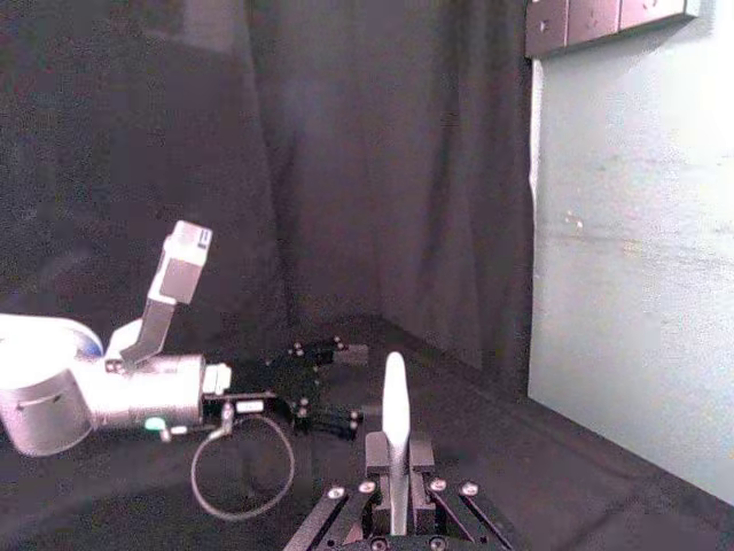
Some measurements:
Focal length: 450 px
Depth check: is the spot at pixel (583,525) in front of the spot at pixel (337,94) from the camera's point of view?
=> Yes
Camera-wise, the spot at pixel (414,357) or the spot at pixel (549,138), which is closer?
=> The spot at pixel (414,357)
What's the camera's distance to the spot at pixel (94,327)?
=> Approximately 74.0 cm
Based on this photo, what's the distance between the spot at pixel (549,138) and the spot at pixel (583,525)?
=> Approximately 66.4 cm
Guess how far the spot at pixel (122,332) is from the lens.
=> Approximately 34.4 cm
